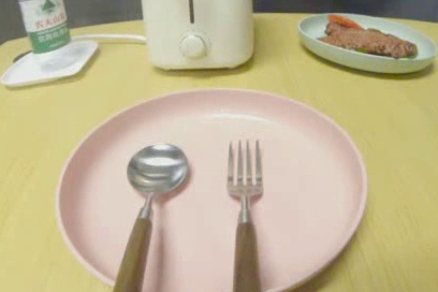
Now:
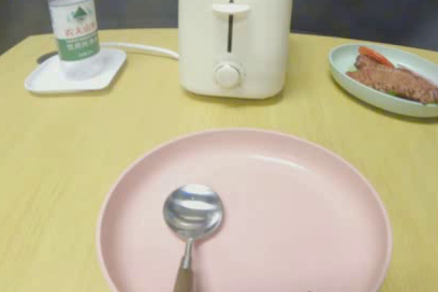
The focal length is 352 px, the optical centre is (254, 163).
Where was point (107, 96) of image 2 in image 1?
[79, 81]
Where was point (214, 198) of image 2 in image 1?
[177, 153]
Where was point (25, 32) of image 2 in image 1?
[2, 38]
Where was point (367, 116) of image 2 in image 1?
[340, 77]
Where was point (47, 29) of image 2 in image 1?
[22, 30]
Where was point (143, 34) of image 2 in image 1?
[115, 27]
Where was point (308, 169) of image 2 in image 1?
[276, 123]
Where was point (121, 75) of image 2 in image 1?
[93, 62]
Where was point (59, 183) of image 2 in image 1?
[30, 160]
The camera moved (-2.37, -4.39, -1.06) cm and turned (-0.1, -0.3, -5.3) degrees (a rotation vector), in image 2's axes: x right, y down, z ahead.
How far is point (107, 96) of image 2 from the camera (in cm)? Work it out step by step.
Same point in image 1: (79, 81)
Lens distortion: too large to triangulate
Estimated depth ≈ 41.6 cm
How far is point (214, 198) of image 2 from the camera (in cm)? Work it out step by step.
Same point in image 1: (177, 153)
Lens distortion: too large to triangulate
Estimated depth ≈ 26.9 cm
